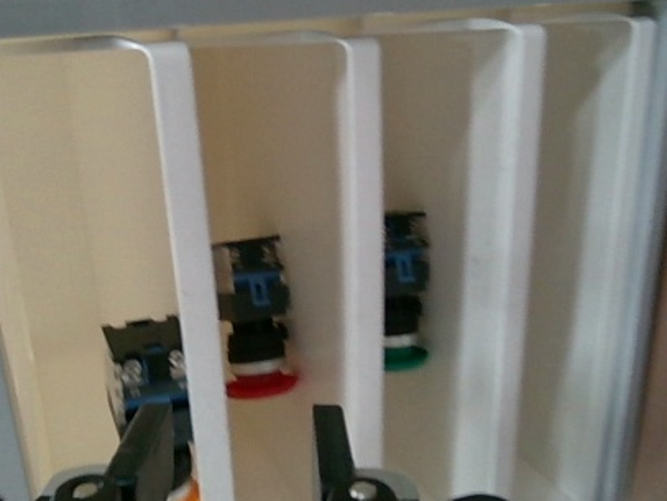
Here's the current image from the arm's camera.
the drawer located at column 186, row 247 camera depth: 19 cm.
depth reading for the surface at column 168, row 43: 17 cm.
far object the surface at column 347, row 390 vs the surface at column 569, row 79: The surface at column 569, row 79.
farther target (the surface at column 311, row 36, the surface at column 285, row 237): The surface at column 285, row 237.
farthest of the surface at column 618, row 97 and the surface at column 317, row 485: The surface at column 618, row 97.
